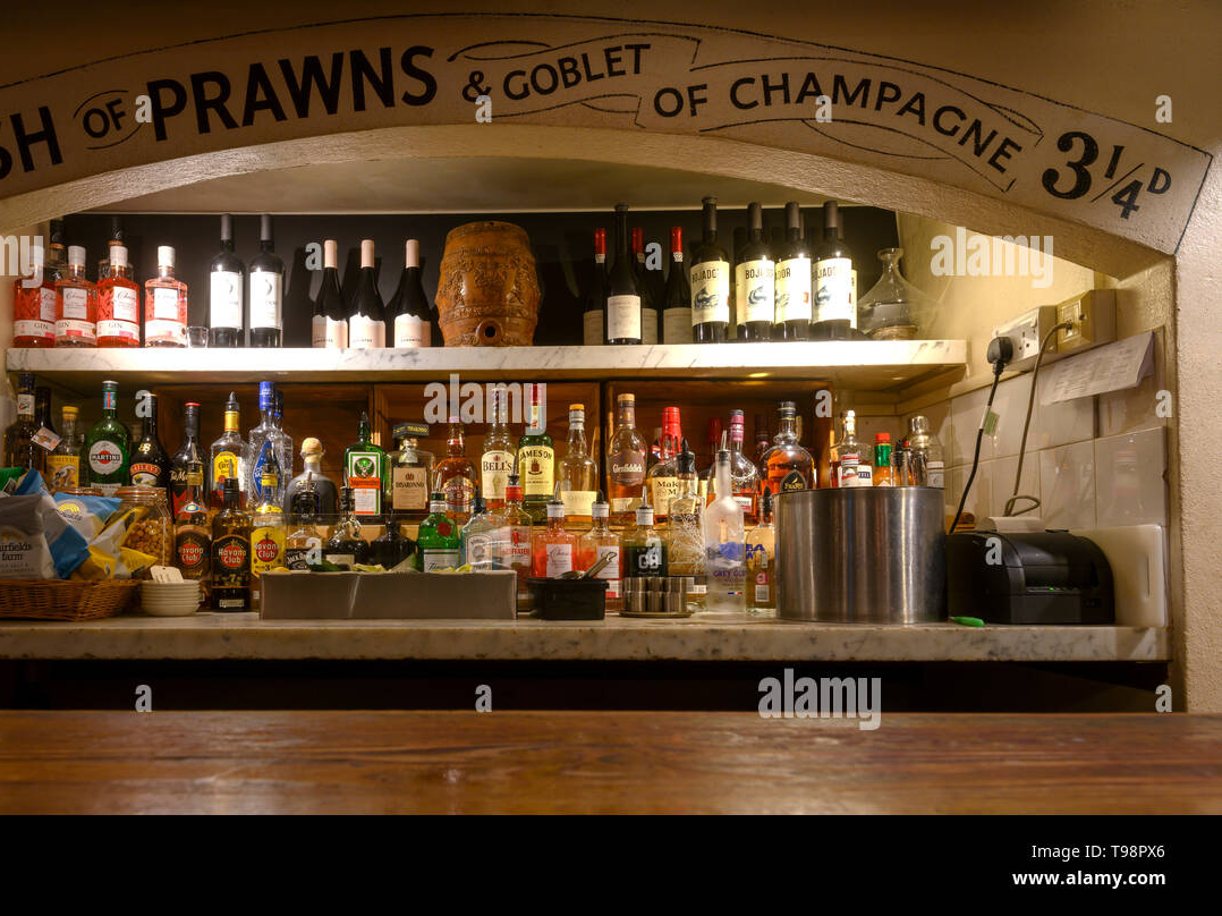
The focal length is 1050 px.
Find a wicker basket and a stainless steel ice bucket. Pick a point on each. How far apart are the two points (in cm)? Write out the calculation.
Wicker basket: pixel (18, 599), depth ≈ 186.5 cm
Stainless steel ice bucket: pixel (862, 554), depth ≈ 178.6 cm
Difference across the image ≈ 147.6 cm
Depth difference = 186.5 - 178.6 = 7.9 cm
Straight-line distance = sqrt(difference across the image^2 + depth difference^2) = sqrt(147.6^2 + 7.9^2) = 147.8 cm
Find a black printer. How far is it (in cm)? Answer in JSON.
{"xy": [1028, 578], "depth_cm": 172.5}
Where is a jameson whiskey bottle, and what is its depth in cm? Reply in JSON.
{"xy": [537, 460], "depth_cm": 224.4}
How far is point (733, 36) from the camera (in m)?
1.726
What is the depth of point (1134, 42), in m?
1.714
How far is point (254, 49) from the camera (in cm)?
173.3
